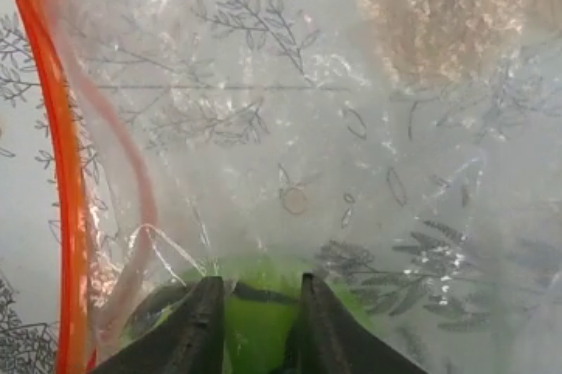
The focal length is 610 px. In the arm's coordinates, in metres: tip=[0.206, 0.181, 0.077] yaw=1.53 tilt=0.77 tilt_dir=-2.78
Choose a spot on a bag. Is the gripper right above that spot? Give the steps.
Bag: at (392, 145)
Going straight down, the gripper lands at: (330, 239)
Error right in the image ≈ 0.020 m
Error up in the image ≈ 0.033 m
Image right, in the arm's axes = (cos(yaw), sin(yaw)) = (cos(1.53), sin(1.53)) = (0.041, 0.999)
Image up, in the arm's axes = (-sin(yaw), cos(yaw)) = (-0.999, 0.041)
Move = error right × image right + error up × image up = 0.020 × (0.041, 0.999) + 0.033 × (-0.999, 0.041) = (-0.032, 0.021) m
Target = tip + move = (0.206, 0.181) + (-0.032, 0.021) = (0.174, 0.202) m
Length of the move = √((-0.032)² + 0.021²) = 0.038 m
Lined up (within 0.02 m)? 0.038 ≥ 0.02, so no
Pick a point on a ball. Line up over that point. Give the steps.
Ball: at (264, 363)
Going straight down, the gripper lands at: (330, 239)
Error right in the image ≈ 0.002 m
Error up in the image ≈ -0.018 m
Image right, in the arm's axes = (cos(yaw), sin(yaw)) = (cos(1.53), sin(1.53)) = (0.041, 0.999)
Image up, in the arm's axes = (-sin(yaw), cos(yaw)) = (-0.999, 0.041)
Move = error right × image right + error up × image up = 0.002 × (0.041, 0.999) + (-0.018) × (-0.999, 0.041) = (0.018, 0.001) m
Target = tip + move = (0.206, 0.181) + (0.018, 0.001) = (0.224, 0.182) m
Length of the move = √(0.018² + 0.001²) = 0.018 m
Lined up already (within 0.02 m)? 0.018 < 0.02, so yes
